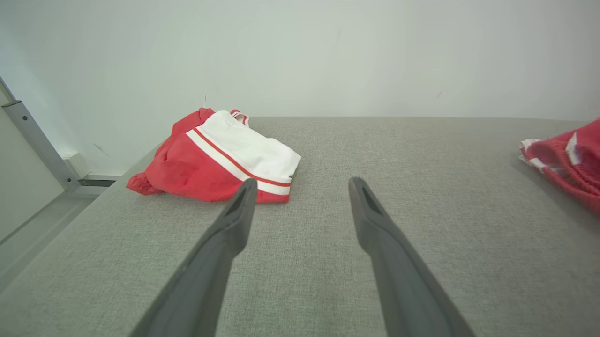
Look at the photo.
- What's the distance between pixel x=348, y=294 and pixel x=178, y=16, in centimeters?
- 67.0 centimeters
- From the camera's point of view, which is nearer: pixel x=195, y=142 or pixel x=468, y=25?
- pixel x=195, y=142
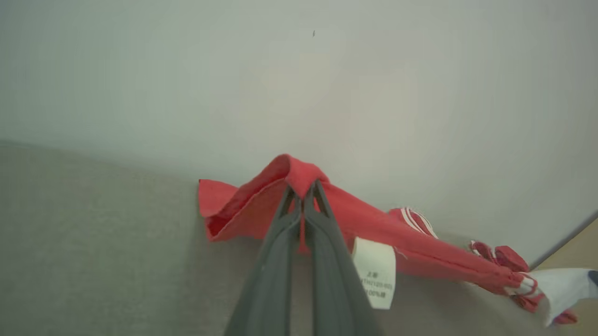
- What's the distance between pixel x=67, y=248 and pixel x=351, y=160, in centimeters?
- 47.4 centimeters
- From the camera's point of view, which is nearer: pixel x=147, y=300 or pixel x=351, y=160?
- pixel x=147, y=300
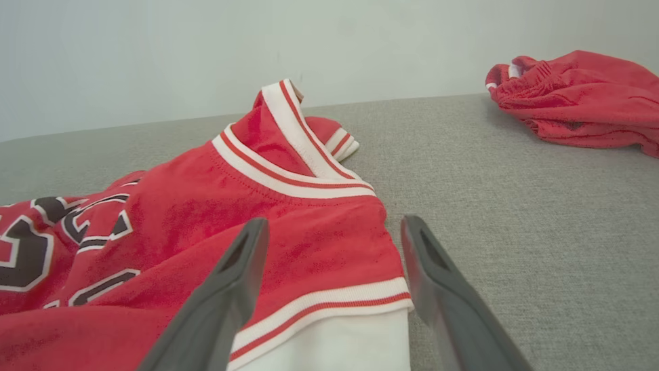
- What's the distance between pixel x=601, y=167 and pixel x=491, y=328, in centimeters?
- 24.3 centimeters
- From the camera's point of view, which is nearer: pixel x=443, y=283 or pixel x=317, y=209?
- pixel x=443, y=283
